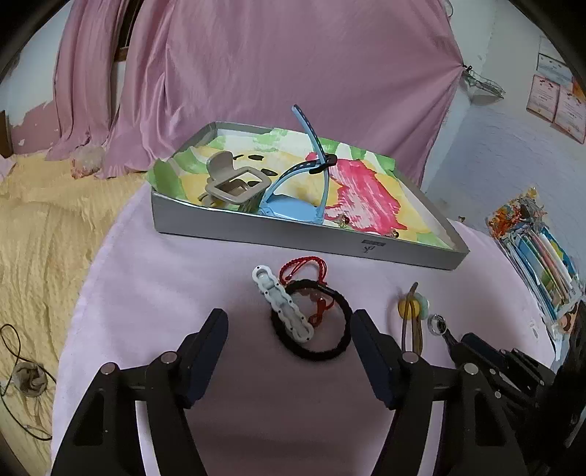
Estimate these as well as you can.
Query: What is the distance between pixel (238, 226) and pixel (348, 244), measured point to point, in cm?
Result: 8.9 cm
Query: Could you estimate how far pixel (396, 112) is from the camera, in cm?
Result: 83.4 cm
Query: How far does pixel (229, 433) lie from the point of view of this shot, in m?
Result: 0.082 m
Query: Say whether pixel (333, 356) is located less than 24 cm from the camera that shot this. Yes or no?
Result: yes
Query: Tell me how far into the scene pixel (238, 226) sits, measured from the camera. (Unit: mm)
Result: 160 mm
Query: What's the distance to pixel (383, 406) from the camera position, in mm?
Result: 110 mm
